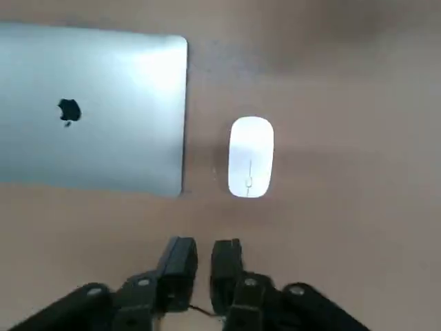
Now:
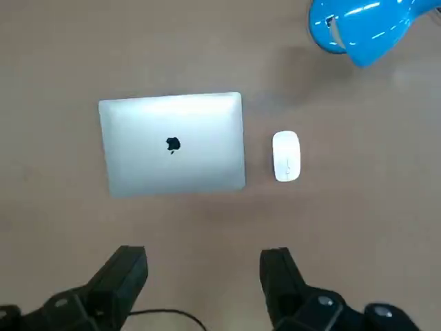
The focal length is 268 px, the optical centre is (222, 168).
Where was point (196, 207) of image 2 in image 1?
[102, 214]
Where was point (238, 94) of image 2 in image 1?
[184, 40]
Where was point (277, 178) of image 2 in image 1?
[231, 191]
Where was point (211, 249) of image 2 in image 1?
[121, 277]
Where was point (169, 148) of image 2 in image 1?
[64, 117]
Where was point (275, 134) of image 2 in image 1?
[238, 120]
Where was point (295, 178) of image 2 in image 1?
[259, 195]
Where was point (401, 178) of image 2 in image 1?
[424, 216]
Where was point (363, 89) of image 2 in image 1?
[393, 65]
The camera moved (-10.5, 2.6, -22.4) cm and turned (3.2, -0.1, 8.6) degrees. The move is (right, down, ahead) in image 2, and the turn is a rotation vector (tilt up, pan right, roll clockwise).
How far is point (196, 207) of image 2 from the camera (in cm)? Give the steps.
In image 1: (102, 214)
Lens distortion: small
Without the rotation = (102, 214) rotated by (-3.2, 0.1, -8.6) degrees = (110, 247)
Shift in x = 110 - 196 = -86 px
Pixels from centre = 110 - 222 = -112 px
Depth = (focal length * move right - pixels from centre * move ahead) / shift = (268 * (-10.5) - (-112) * (-22.4)) / (-86) = (-2814 - 2508.8) / (-86) = -5322.8 / (-86) = 61.9 cm
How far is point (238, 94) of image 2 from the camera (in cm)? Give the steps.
In image 1: (184, 40)
Lens distortion: small
Without the rotation = (184, 40) rotated by (-3.2, 0.1, -8.6) degrees = (168, 65)
Shift in x = 168 - 238 = -70 px
Pixels from centre = 168 - 222 = -54 px
Depth = (focal length * move right - pixels from centre * move ahead) / shift = (268 * (-10.5) - (-54) * (-22.4)) / (-70) = (-2814 - 1209.6) / (-70) = -4023.6 / (-70) = 57.5 cm
